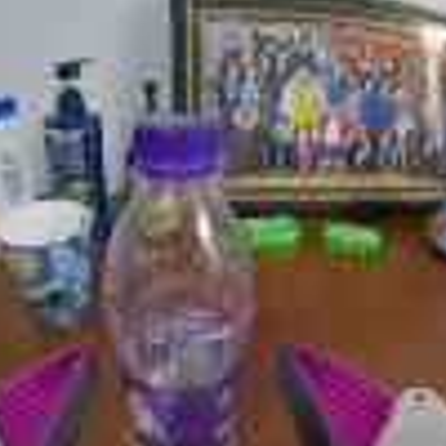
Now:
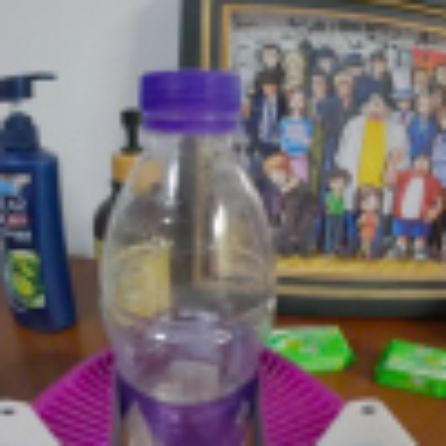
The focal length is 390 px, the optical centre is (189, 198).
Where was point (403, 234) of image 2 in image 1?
[328, 156]
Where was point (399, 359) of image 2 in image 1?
[333, 231]
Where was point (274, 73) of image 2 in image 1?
[234, 54]
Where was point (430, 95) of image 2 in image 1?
[342, 64]
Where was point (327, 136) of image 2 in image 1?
[272, 93]
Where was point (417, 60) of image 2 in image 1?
[332, 40]
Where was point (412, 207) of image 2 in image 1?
[333, 138]
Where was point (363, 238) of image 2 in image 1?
[300, 160]
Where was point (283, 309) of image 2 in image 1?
[251, 211]
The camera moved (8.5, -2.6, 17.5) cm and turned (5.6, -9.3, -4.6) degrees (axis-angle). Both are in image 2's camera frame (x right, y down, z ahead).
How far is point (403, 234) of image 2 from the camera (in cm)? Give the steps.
In image 1: (328, 156)
Lens distortion: too large to triangulate
Depth by eye ≈ 35.2 cm
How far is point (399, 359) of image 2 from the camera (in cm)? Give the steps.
In image 1: (333, 231)
Lens distortion: too large to triangulate
Depth by eye ≈ 27.3 cm
